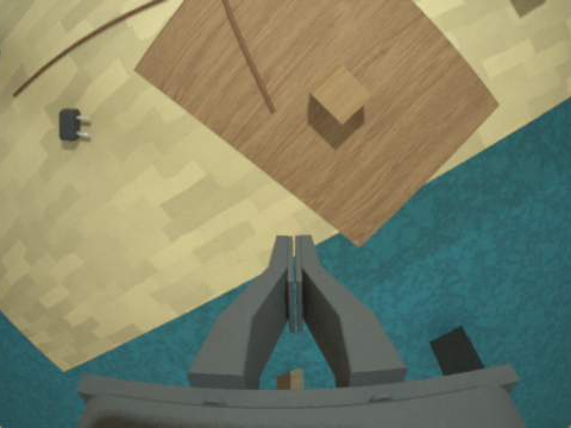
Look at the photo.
Give me the range from the camera to the block at pixel (340, 93).

0.315 m

Under 0.6 m from the camera, the charger at pixel (70, 124)?

Yep

Say the depth of pixel (444, 181).

1.271 m

What depth would a depth sensor at the camera report for pixel (491, 256)?

1.428 m

Find the depth of pixel (508, 181).

1.267 m

